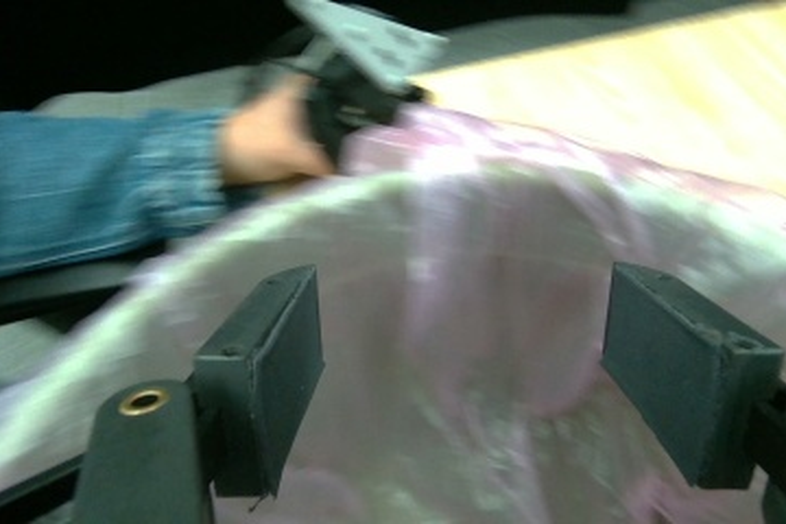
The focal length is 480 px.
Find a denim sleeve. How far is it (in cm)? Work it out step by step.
Location: (86, 186)
Opposite edges: (94, 119), (96, 257)
Size in the image = √((96 − 94)² + (257 − 119)²) = 138 px
True size ≈ 10.0 cm
Depth = focal length × true size ÷ size in the image = 480 × 10.0 ÷ 138 = 34.8 cm
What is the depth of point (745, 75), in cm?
45.1
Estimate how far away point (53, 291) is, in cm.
34.3
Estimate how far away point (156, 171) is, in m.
0.332
